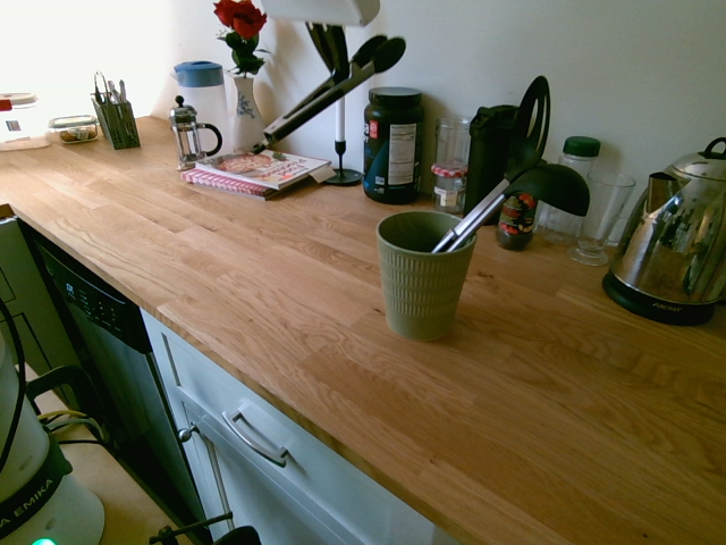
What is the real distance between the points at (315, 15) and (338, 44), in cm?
5.4
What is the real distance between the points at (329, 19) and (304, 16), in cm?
4.8
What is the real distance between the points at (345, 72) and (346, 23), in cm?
10.8
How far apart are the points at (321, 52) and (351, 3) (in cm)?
12.5
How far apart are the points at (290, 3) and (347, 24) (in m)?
0.099
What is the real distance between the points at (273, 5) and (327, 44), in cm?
9.3
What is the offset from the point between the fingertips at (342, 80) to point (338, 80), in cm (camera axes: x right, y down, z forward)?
-0.5, 0.5, -1.3
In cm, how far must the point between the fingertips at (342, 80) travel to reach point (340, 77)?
1.5
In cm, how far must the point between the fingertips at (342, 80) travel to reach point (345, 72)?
1.6
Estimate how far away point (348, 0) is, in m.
0.536
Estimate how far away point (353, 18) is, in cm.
55.5
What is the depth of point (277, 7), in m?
0.628
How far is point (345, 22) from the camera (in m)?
0.568
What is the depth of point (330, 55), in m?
0.644
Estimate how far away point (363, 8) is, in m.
0.539
